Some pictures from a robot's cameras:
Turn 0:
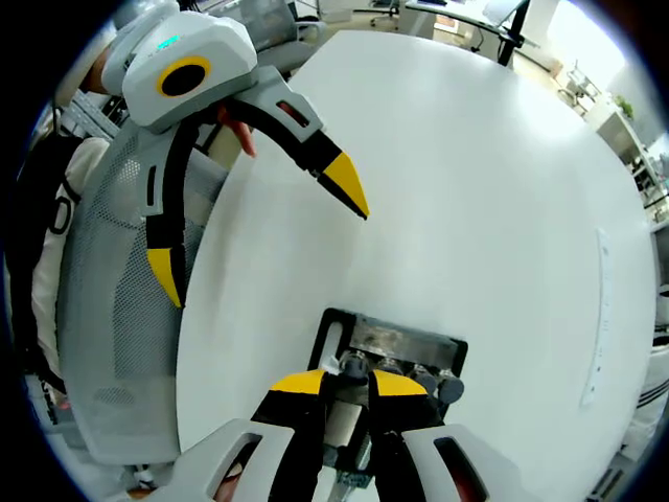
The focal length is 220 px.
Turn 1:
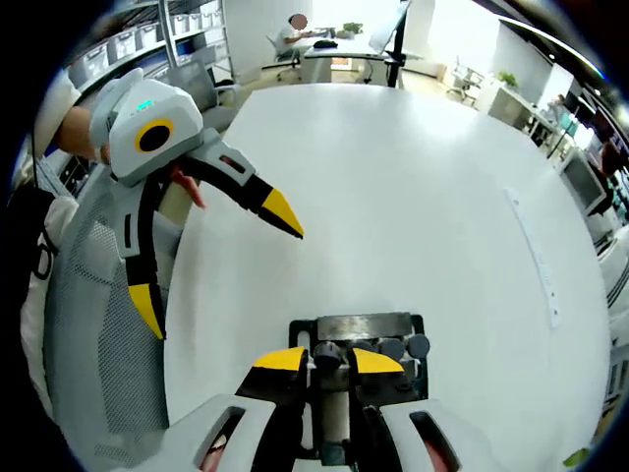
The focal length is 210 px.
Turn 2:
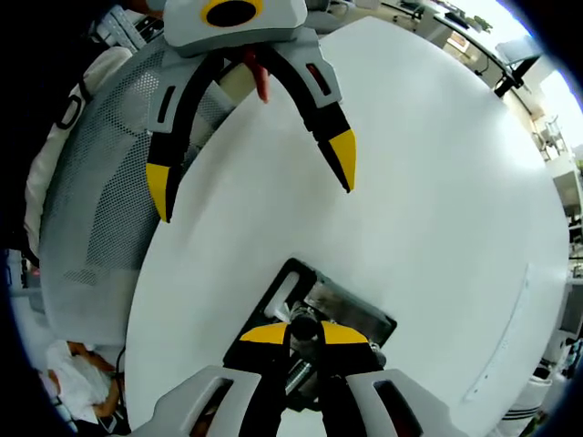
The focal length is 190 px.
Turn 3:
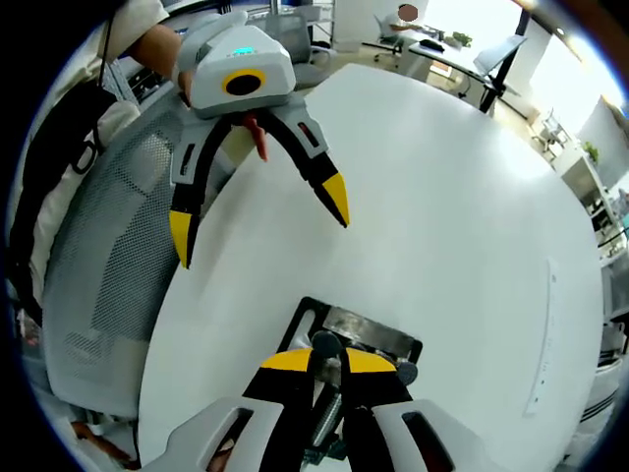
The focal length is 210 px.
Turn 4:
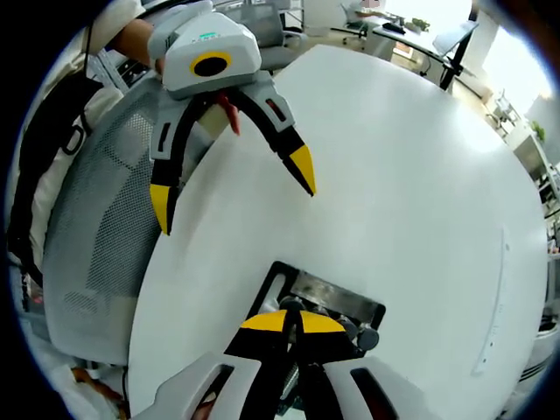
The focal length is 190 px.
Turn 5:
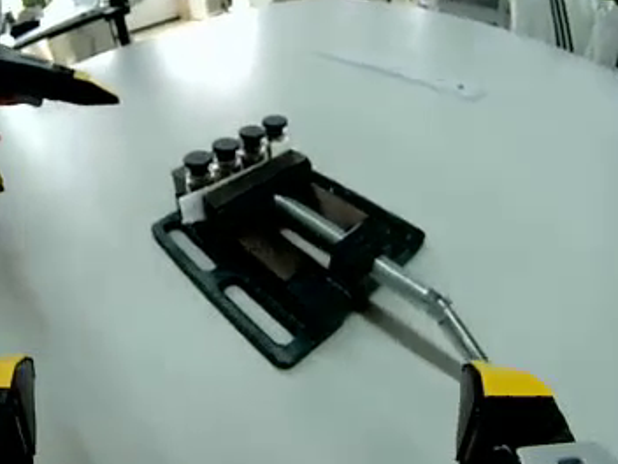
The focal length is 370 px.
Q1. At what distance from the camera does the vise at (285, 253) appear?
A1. The camera sees the vise at (285, 253) at a depth of 21.8 centimeters.

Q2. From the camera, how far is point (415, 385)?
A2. The range from the camera to point (415, 385) is 18.3 centimeters.

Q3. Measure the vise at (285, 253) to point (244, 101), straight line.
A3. A straight line from the vise at (285, 253) to point (244, 101) would be 28.7 centimeters long.

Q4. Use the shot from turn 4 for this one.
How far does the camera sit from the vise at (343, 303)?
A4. As far as I can tell, the vise at (343, 303) is 14.3 centimeters from the camera.

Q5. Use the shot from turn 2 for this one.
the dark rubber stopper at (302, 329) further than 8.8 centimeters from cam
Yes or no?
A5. Yes

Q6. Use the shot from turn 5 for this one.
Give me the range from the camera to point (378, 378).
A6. Along the camera's viewing axis, point (378, 378) is 18.7 centimeters out.

